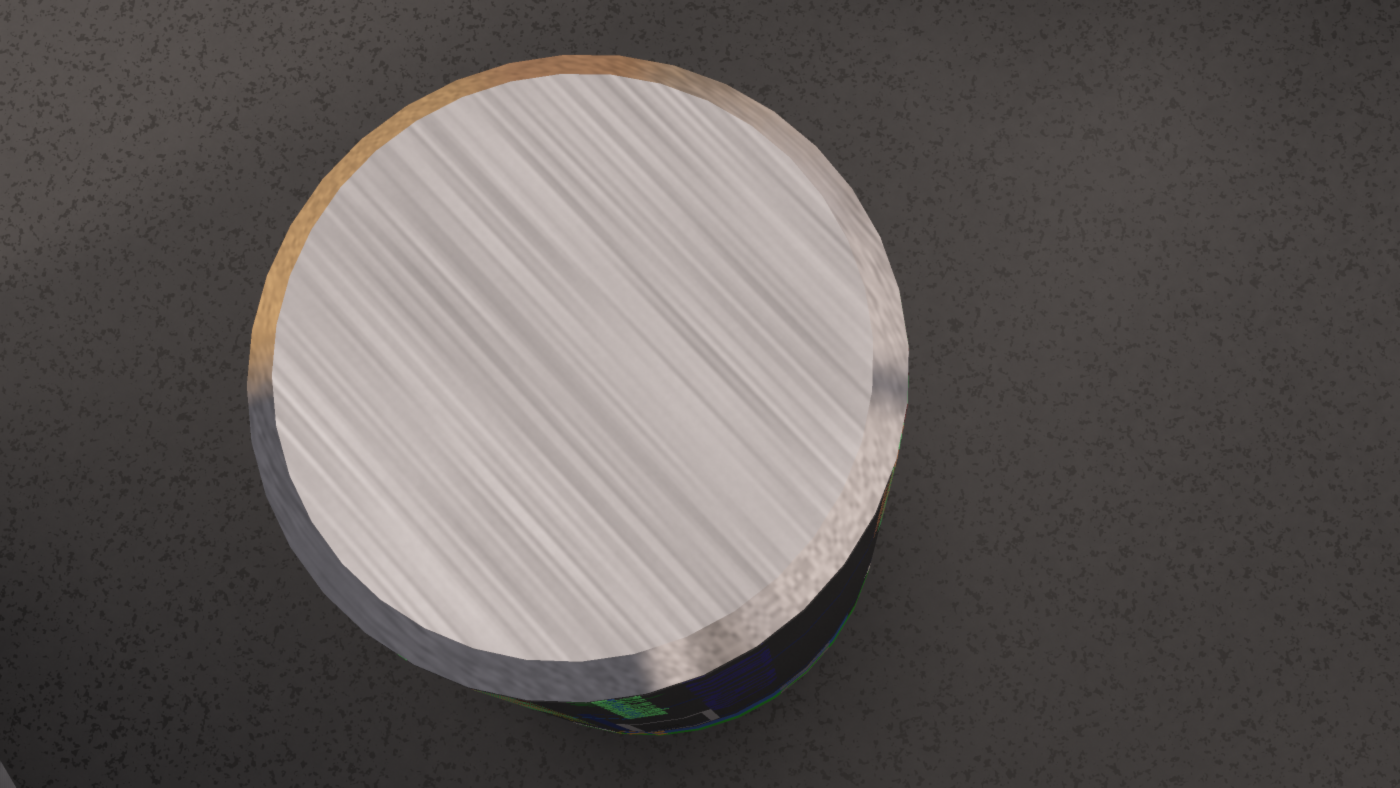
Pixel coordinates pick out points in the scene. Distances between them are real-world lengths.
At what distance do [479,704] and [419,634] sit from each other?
11.0cm

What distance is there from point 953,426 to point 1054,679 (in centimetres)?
4.5

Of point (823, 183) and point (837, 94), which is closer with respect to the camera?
point (823, 183)

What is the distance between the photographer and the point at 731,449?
0.20 metres

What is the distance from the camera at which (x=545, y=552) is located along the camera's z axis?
0.19m

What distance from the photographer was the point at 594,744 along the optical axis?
0.979 feet

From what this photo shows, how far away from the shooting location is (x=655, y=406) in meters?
0.20

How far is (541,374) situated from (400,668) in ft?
0.39

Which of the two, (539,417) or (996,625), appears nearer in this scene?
(539,417)

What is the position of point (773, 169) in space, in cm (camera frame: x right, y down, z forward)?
(0.8, -2.5, 20.2)

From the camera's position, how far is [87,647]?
307 mm

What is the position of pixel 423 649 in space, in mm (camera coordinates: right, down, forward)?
(-30, 27, 195)

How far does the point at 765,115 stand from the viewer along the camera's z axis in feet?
0.68

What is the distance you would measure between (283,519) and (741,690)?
0.231 ft

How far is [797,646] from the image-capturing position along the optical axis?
23.3 cm

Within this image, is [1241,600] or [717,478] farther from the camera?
[1241,600]

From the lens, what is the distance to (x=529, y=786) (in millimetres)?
298
